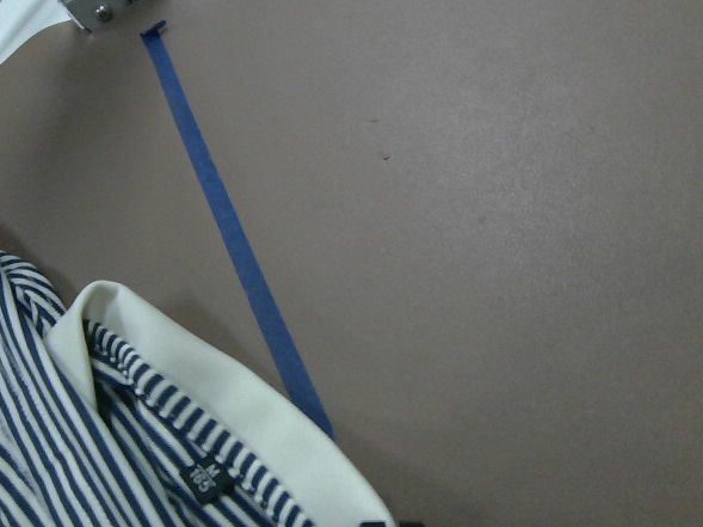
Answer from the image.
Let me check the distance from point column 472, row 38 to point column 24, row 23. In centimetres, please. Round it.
Approx. 53 centimetres.
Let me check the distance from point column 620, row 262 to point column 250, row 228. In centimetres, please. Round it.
Approx. 15 centimetres.
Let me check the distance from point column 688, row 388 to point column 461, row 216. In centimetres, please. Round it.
Approx. 9 centimetres.
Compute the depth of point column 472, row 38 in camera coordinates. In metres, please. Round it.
Approx. 0.25 metres.
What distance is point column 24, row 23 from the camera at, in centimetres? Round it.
Approx. 56 centimetres.
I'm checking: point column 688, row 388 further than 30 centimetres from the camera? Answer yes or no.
No.
